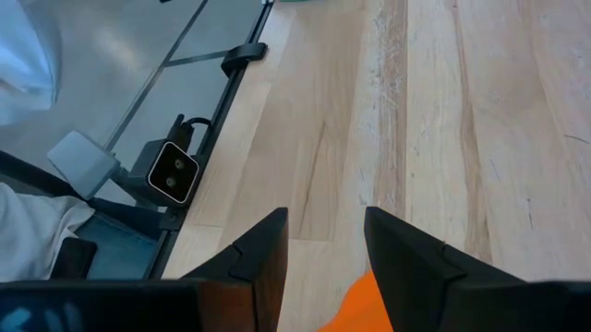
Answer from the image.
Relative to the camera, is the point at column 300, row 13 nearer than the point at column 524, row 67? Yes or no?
no
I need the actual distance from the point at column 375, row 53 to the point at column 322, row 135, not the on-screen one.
0.107 m
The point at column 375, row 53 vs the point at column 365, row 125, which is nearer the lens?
the point at column 365, row 125
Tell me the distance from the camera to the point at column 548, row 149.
0.191 m
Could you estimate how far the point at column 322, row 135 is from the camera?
0.265 m
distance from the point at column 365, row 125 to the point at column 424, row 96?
0.054 m
